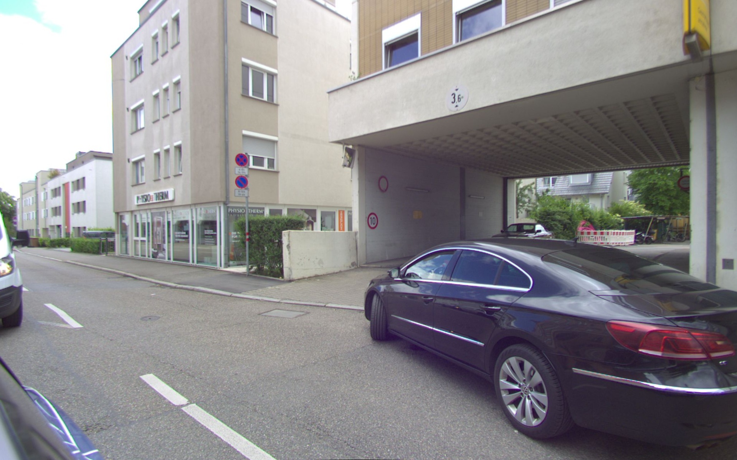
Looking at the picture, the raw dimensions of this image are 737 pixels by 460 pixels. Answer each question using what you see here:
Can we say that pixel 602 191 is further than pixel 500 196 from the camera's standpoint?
Yes

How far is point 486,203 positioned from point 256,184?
11426mm

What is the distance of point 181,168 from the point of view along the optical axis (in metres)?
16.5

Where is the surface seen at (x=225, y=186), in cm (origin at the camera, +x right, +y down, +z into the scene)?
(-514, -153, 1437)

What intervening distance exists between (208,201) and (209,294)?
6.20 metres

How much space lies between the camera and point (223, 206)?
568 inches

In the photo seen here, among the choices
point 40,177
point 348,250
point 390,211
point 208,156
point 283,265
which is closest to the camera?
point 283,265

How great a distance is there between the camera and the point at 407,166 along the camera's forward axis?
1466cm

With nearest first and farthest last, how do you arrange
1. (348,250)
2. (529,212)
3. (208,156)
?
(348,250)
(208,156)
(529,212)

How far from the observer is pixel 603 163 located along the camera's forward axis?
1719 cm

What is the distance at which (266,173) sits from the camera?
51.4 feet

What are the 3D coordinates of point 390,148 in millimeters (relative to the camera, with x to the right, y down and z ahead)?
(986, -2716, 13372)

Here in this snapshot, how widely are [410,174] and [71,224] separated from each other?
5400 centimetres

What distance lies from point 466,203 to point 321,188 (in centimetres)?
686

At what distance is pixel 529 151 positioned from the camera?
14.2 meters

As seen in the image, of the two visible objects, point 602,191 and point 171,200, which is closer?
point 171,200

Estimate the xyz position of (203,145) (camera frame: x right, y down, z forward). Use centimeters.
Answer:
(-630, -318, 1513)

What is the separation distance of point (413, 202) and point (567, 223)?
16.8 metres

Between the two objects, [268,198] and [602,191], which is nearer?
[268,198]

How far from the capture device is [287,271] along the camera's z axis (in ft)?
34.8

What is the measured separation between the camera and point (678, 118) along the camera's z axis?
10036 mm

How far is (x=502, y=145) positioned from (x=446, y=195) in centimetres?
398

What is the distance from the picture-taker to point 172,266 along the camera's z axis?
1593cm
